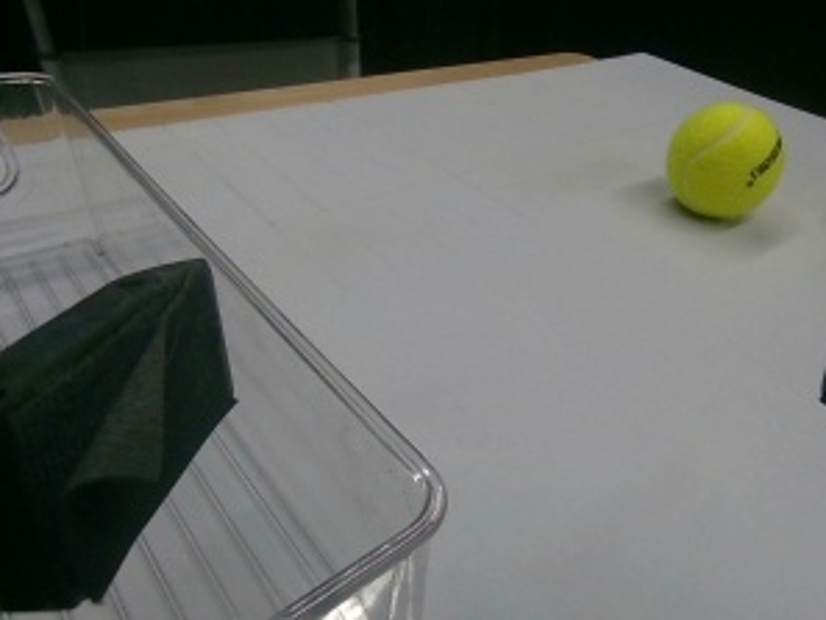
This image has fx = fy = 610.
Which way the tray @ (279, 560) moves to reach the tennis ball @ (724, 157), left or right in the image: right.
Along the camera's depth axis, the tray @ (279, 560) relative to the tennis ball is closer.
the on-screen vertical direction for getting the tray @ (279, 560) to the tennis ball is up
